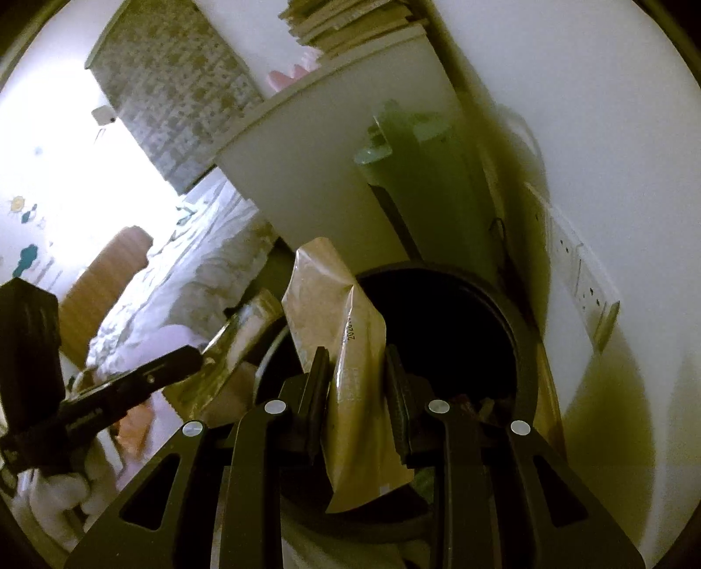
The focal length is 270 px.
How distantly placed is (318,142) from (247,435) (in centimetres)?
59.5

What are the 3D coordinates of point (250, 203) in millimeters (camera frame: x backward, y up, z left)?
(-1113, 396, 455)

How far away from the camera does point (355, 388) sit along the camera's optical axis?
0.312ft

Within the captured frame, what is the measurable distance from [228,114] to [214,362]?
2.005m

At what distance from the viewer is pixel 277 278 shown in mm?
1087

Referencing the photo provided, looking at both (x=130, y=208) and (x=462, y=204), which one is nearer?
(x=462, y=204)

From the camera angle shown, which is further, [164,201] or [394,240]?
[164,201]

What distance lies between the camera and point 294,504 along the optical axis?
0.548 feet

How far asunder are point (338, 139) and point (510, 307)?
499 millimetres

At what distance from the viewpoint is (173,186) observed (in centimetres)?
193.1

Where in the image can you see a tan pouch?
(338, 324)

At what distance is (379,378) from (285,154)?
59.4cm

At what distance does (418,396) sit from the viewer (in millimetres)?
89

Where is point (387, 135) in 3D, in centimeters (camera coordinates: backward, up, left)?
(-32.5, 21.4, -4.9)

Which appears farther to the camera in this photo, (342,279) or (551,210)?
(551,210)

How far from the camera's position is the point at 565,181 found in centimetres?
21.6

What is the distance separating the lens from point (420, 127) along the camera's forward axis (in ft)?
1.053

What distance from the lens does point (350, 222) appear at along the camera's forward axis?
0.680 m
